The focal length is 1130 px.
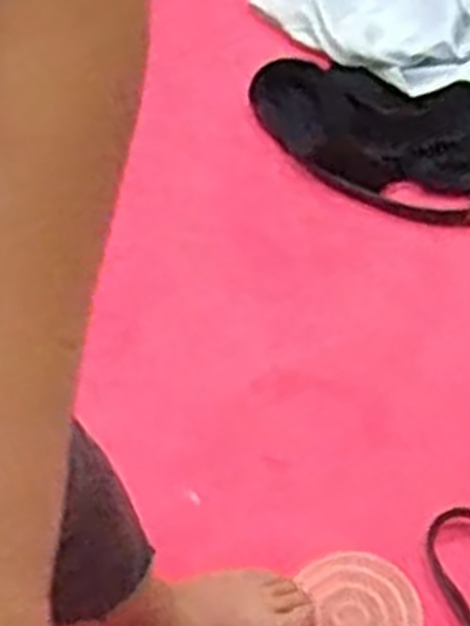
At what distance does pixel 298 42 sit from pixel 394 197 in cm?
30.8

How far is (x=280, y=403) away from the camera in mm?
1345

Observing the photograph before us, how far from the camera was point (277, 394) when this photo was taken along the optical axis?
4.429 ft

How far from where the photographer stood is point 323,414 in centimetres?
133.3

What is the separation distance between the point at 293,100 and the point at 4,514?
4.375 ft

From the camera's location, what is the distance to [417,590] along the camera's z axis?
117.2cm

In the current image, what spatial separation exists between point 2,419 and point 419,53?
4.364ft

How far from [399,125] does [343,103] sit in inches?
3.50

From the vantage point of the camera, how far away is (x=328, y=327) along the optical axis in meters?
1.409

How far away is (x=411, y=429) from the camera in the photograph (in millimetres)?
1319

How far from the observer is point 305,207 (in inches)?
59.02

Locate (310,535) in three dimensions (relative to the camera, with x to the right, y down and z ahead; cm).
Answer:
(8.2, 24.5, 122.5)

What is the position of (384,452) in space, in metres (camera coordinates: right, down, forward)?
(0.173, 0.161, 1.294)

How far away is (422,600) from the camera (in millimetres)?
1166

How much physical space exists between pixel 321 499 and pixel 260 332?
0.239 m

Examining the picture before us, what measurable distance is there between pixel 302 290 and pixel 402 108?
11.42 inches

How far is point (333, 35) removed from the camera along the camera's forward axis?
1622 mm

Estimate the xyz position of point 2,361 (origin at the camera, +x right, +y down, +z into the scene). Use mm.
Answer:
(-58, 13, 290)
